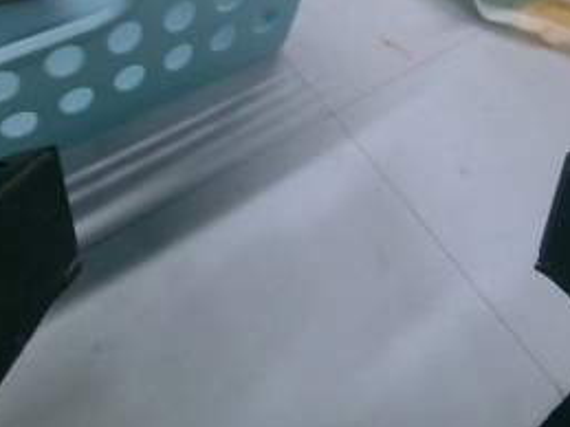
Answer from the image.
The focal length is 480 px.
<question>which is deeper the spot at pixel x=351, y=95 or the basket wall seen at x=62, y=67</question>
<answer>The spot at pixel x=351, y=95</answer>
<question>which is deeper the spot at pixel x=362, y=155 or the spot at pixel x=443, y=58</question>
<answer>The spot at pixel x=443, y=58</answer>
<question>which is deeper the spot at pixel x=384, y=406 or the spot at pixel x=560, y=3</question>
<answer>The spot at pixel x=560, y=3</answer>
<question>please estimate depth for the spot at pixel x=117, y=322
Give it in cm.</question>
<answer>~11.9 cm</answer>
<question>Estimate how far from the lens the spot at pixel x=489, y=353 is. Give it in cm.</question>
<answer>~13.4 cm</answer>
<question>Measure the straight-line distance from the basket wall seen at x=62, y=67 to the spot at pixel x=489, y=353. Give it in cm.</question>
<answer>~13.2 cm</answer>
